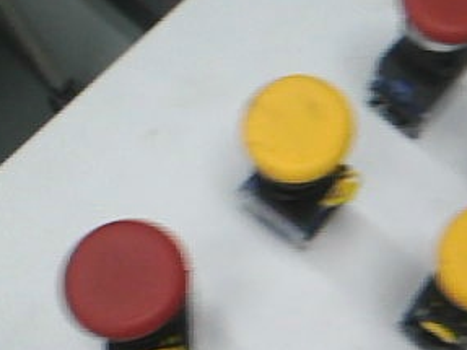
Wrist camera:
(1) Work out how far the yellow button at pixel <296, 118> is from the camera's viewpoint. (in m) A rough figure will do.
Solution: 0.26 metres
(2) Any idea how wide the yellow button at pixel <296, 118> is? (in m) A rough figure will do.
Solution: 0.04 metres
